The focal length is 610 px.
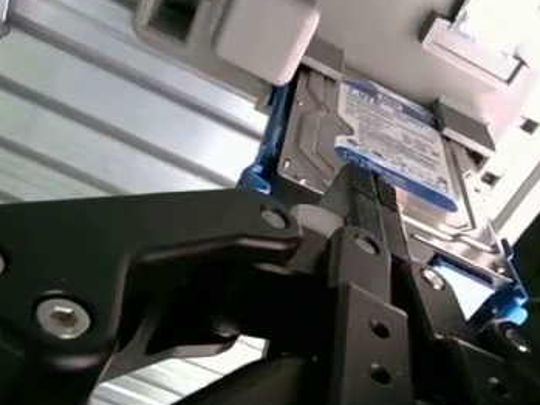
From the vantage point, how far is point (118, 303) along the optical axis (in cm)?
7.9

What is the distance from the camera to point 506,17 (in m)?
0.311

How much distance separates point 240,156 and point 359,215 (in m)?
0.253

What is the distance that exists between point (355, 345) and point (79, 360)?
37 mm

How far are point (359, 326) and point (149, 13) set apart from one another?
0.838 feet

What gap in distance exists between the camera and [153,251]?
9.1 centimetres

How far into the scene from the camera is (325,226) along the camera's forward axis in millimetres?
135

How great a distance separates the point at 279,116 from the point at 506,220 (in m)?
0.198

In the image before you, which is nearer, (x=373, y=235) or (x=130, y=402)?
(x=373, y=235)

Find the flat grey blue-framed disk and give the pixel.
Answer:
(393,142)

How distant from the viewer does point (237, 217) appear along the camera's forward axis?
0.109 metres

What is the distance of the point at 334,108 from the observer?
0.931 feet

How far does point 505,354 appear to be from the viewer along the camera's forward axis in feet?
0.360

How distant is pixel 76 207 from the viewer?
9.1 cm

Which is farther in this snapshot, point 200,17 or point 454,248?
point 200,17

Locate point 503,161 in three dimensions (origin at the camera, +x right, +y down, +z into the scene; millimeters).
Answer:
(144, -25, 370)

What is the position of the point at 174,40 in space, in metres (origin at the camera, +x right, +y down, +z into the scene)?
(-0.047, -0.080, 0.315)

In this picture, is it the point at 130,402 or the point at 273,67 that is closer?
the point at 273,67
